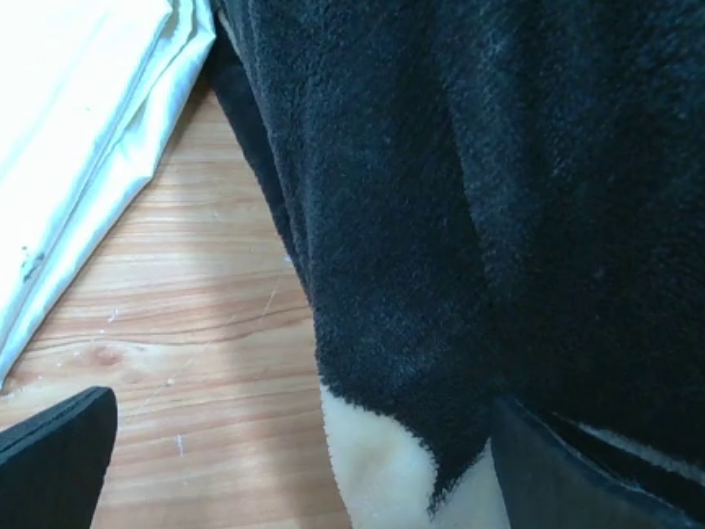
the cloth at 0,93 side relative to gripper (left/right) - left
fingertip advance needed to reach the cloth at 0,93 - 163 millimetres
